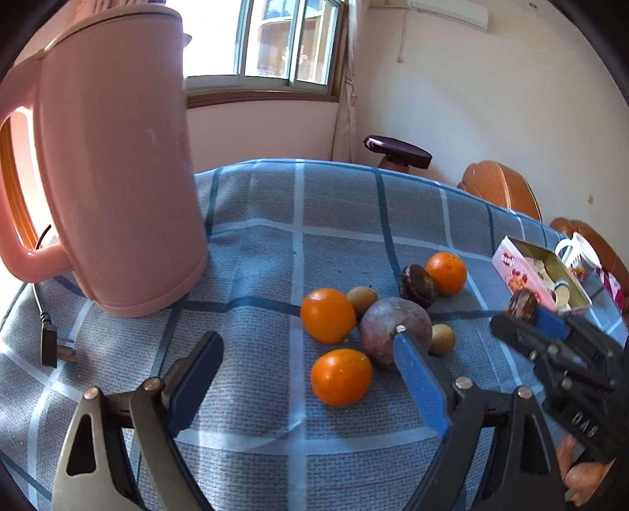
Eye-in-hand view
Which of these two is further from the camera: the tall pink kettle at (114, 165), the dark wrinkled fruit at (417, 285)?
Of the tall pink kettle at (114, 165) and the dark wrinkled fruit at (417, 285), the more remote from the camera is the dark wrinkled fruit.
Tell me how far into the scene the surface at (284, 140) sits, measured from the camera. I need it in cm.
The camera is separated from the surface at (284, 140) by 146.9 centimeters.
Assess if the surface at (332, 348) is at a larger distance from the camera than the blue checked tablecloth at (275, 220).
no
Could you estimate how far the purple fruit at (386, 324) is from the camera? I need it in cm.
From the viewpoint of this photo, the purple fruit at (386, 324) is 14.5 centimeters away.
